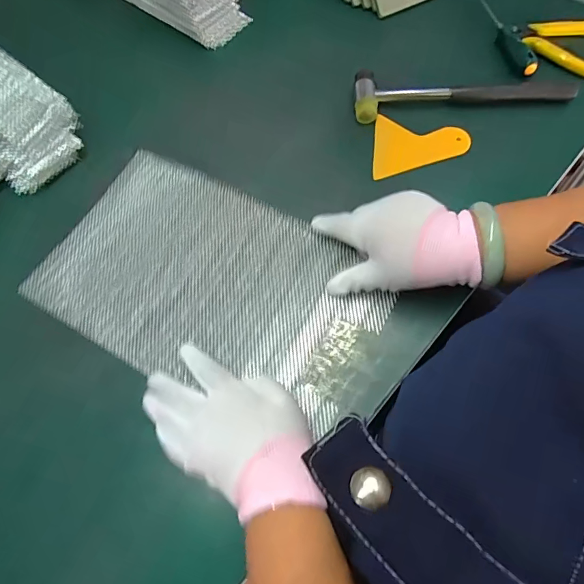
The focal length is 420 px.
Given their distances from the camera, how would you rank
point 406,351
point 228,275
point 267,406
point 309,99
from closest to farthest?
point 267,406
point 406,351
point 228,275
point 309,99

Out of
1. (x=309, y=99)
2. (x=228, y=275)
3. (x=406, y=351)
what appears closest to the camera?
(x=406, y=351)

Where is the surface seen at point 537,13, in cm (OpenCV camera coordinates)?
(32.1, -36.4, 54.6)

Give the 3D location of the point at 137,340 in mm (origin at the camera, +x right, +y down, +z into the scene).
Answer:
(-147, 46, 397)

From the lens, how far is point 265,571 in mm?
266

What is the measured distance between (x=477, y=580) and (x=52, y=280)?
425 mm

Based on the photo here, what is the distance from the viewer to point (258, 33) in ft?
1.741

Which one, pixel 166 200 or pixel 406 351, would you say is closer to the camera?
pixel 406 351

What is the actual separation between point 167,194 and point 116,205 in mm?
57

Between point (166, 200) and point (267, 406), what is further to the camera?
point (166, 200)

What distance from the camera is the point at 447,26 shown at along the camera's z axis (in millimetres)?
507

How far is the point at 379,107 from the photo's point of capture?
470 mm

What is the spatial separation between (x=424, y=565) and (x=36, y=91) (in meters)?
0.532

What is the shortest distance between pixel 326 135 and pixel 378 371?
287 mm

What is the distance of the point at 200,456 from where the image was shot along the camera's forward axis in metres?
0.328

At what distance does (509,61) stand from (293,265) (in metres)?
0.346

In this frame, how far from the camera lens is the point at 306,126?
495mm

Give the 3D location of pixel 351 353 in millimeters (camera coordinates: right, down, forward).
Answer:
(54, 56, 381)

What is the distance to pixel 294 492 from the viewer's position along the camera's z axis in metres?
0.292

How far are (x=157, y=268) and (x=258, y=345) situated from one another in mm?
132

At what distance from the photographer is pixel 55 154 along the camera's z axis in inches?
17.94

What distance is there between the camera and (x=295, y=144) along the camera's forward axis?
51.3 cm

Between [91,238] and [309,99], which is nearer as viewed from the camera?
[91,238]
